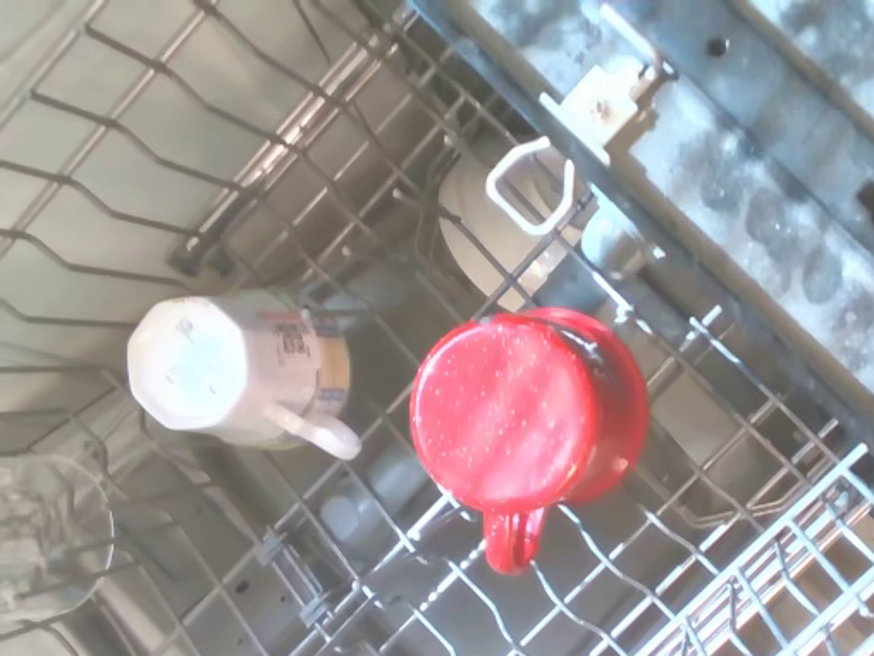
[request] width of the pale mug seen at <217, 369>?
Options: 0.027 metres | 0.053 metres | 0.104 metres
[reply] 0.104 metres
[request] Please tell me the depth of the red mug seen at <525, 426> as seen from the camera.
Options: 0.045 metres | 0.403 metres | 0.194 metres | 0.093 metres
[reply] 0.403 metres
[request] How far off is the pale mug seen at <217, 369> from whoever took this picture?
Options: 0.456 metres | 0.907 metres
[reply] 0.456 metres
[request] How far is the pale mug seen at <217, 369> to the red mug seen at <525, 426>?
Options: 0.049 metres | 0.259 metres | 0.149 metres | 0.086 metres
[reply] 0.149 metres
